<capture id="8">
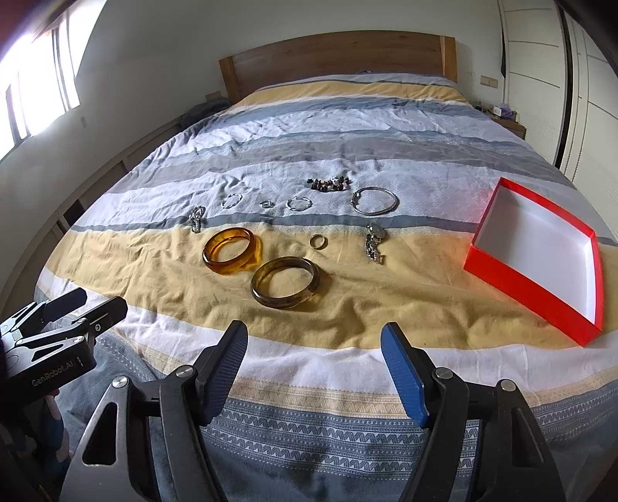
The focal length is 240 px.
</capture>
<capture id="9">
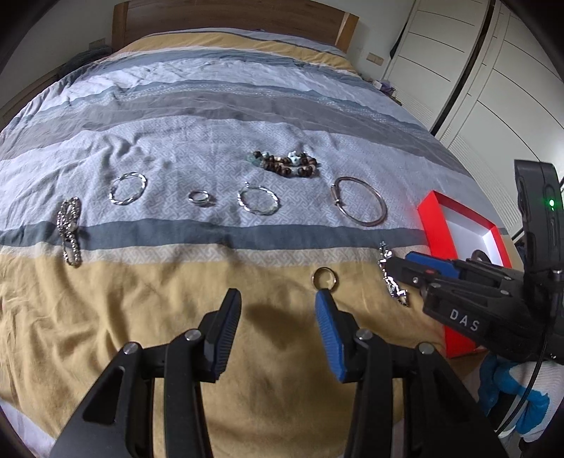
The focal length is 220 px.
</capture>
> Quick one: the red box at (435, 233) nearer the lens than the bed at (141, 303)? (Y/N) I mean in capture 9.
N
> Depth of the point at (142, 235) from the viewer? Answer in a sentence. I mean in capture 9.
The z-distance from the camera to the point at (142, 235) is 5.6 inches.
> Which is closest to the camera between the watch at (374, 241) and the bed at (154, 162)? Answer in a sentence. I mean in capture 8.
The nearer to the camera, of the watch at (374, 241) and the bed at (154, 162), is the watch.
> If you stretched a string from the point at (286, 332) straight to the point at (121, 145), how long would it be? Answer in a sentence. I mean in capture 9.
The distance from the point at (286, 332) to the point at (121, 145) is 10.7 inches.
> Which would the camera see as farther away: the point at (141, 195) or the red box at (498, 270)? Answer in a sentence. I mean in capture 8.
Given the point at (141, 195) and the red box at (498, 270), the farther one from the lens is the point at (141, 195).
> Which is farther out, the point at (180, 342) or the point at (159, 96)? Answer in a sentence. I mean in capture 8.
Of the point at (180, 342) and the point at (159, 96), the one with the larger depth is the point at (159, 96).
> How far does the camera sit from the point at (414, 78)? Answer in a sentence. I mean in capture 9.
The point at (414, 78) lies at roughly 44.7 inches from the camera.
